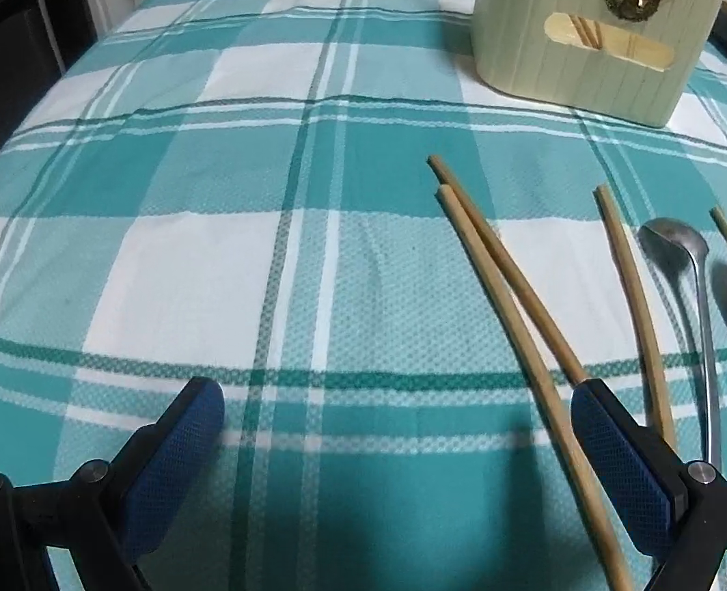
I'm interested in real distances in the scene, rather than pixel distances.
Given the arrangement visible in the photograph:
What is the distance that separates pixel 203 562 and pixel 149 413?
0.056 meters

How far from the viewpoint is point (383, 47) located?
0.278 m

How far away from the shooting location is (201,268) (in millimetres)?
169

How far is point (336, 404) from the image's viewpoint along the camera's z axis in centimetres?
13.9

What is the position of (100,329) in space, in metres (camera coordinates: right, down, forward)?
(-0.110, 0.016, 0.152)

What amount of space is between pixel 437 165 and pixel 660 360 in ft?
0.453

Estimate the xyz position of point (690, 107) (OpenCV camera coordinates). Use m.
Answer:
(0.288, -0.162, 0.262)

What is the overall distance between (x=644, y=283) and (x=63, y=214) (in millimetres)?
299

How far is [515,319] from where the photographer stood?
0.498 feet

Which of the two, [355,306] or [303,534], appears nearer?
[303,534]

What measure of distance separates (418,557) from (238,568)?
5.5 centimetres

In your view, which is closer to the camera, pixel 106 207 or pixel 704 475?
pixel 704 475

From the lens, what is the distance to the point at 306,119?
8.82 inches

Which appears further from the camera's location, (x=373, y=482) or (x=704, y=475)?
(x=373, y=482)

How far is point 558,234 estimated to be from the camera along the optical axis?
0.588ft

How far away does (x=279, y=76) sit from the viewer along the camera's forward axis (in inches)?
9.93

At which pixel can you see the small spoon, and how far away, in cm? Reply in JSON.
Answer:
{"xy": [690, 238], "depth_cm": 15.8}

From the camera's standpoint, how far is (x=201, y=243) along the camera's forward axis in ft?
0.578
